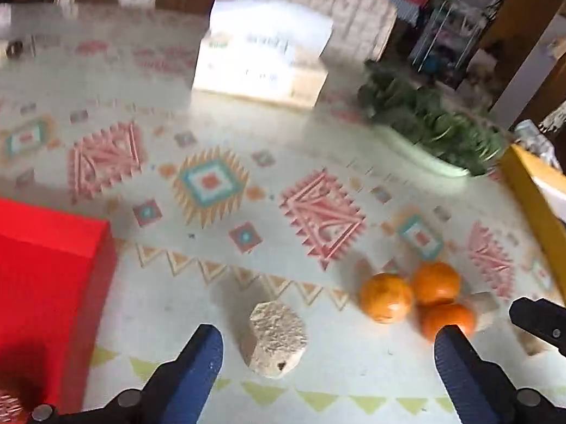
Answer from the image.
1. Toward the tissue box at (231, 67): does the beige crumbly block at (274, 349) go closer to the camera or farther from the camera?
Farther
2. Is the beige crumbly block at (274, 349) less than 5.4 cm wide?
Yep
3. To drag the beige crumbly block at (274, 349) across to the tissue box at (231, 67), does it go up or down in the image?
Up
